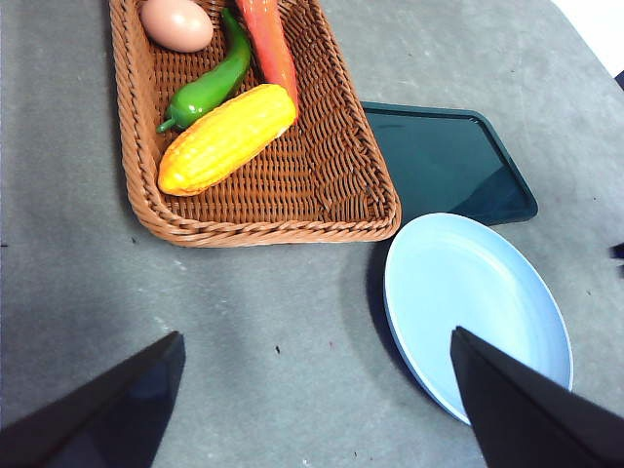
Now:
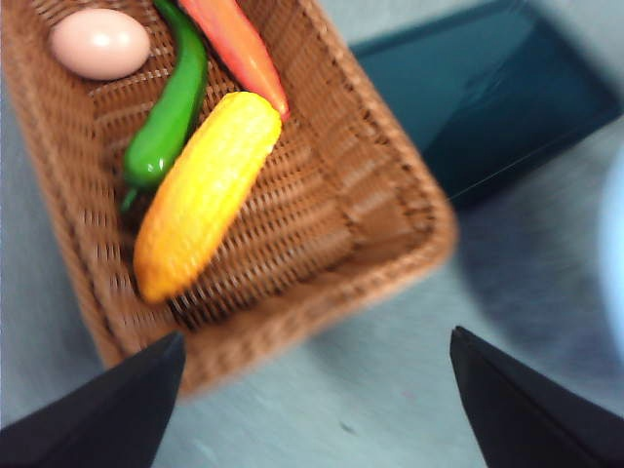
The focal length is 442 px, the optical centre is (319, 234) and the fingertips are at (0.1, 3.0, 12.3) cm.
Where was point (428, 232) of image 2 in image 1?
[384, 216]
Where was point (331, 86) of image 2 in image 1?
[335, 109]
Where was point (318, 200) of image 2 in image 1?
[302, 185]
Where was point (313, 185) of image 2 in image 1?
[301, 174]
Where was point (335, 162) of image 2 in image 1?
[322, 163]
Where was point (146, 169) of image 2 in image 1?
[189, 107]
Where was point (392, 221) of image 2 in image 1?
[355, 212]
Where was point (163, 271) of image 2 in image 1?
[181, 173]
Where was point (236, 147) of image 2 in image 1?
[261, 114]
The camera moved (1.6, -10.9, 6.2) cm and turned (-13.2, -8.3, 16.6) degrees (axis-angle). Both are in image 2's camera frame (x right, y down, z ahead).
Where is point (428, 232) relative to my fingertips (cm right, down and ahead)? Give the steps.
Same point in image 1: (384, 216)
Lens distortion: small
Without the rotation = (384, 216) rotated by (13.2, 8.3, -16.6) degrees = (431, 81)
Parallax in y = 81 − 232 = -151 px
Pixels from centre = 81 − 234 = -153 px
Depth = (focal length × move down − pixels from centre × move ahead) / parallax = (442 × (-10.9) − (-153) × 6.2) / (-151) = (-4817.8 − (-948.6)) / (-151) = -3869.2 / (-151) = 25.6 cm
Right of the camera = (x − centre x) × depth / focal length = (428 − 319) × 25.6 / 442 = 6.3 cm
Down from the camera = (y − centre y) × depth / focal length = (232 − 234) × 25.6 / 442 = -0.1 cm
Offset = (right, down, depth) − fingertips = (6.3, -0.1, 25.6) − (0.1, 3.0, 12.3) = (6.2, -3.1, 13.3) cm
Would the fingertips close on that exact spot? no
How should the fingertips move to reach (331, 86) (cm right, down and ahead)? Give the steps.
Same point in image 1: (335, 109)
Lens distortion: small
Without the rotation = (335, 109) rotated by (13.2, 8.3, -16.6) degrees = (348, -21)
Parallax in y = -21 − 86 = -107 px
Pixels from centre = -21 − 234 = -255 px
Depth = (focal length × move down − pixels from centre × move ahead) / parallax = (442 × (-10.9) − (-255) × 6.2) / (-107) = (-4817.8 − (-1581)) / (-107) = -3236.8 / (-107) = 30.3 cm
Right of the camera = (x − centre x) × depth / focal length = (331 − 319) × 30.3 / 442 = 0.8 cm
Down from the camera = (y − centre y) × depth / focal length = (86 − 234) × 30.3 / 442 = -10.1 cm
Offset = (right, down, depth) − fingertips = (0.8, -10.1, 30.3) − (0.1, 3.0, 12.3) = (0.7, -13.1, 18.0) cm
Would the fingertips close on that exact spot? no
